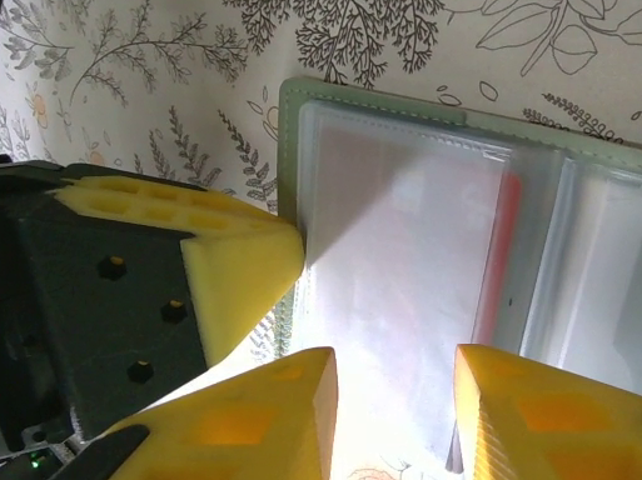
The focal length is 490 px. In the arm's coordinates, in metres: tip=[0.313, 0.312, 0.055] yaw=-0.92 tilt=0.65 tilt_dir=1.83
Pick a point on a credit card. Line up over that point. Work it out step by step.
Credit card: at (497, 259)
Going straight down, the gripper lands at: (464, 312)
Offset right in the image ≈ 0.009 m
Offset up in the image ≈ 0.015 m
Image right, in the arm's axes = (cos(yaw), sin(yaw)) = (cos(-0.92), sin(-0.92)) = (0.606, -0.796)
Image up, in the arm's axes = (-sin(yaw), cos(yaw)) = (0.796, 0.606)
Move = offset right × image right + offset up × image up = 0.009 × (0.606, -0.796) + 0.015 × (0.796, 0.606) = (0.017, 0.002) m
New position = tip + move = (0.313, 0.312) + (0.017, 0.002) = (0.330, 0.314) m
Distance to move = √(0.017² + 0.002²) = 0.017 m
Lined up to begin with (within 0.02 m)? 0.017 < 0.02, so yes
